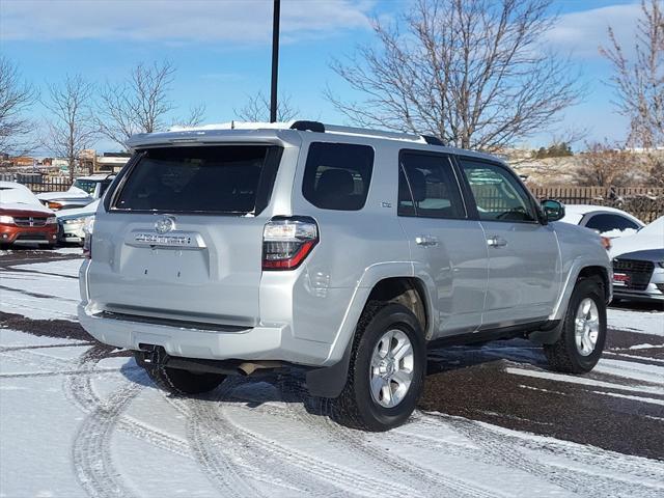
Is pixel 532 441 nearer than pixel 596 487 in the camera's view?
No

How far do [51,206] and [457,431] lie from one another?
786 inches

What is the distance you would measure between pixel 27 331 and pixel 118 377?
2.44m

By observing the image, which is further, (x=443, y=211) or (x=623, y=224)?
(x=623, y=224)

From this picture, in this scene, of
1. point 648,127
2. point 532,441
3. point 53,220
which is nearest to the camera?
point 532,441

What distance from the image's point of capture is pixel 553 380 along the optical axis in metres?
7.40

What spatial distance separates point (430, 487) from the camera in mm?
4508

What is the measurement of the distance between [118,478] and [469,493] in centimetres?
182

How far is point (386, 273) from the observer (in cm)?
547

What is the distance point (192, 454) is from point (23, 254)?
1529 centimetres

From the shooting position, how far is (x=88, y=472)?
4.60 meters

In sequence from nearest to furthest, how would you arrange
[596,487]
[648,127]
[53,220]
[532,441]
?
[596,487] → [532,441] → [53,220] → [648,127]

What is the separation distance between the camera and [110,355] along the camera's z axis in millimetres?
7867

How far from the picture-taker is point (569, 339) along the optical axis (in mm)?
7531

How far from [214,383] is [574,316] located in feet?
10.6

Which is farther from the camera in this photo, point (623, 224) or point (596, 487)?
point (623, 224)

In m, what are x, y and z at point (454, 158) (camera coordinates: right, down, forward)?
(0.93, -0.69, 6.55)

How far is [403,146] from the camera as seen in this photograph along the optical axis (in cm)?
607

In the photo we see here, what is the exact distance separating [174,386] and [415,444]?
6.48ft

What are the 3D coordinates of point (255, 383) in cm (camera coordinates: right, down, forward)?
(-61, 108, 691)

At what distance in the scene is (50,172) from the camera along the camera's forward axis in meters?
51.9

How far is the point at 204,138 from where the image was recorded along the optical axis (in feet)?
17.8

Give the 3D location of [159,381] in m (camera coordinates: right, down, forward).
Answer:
(-1.27, 0.97, 6.34)
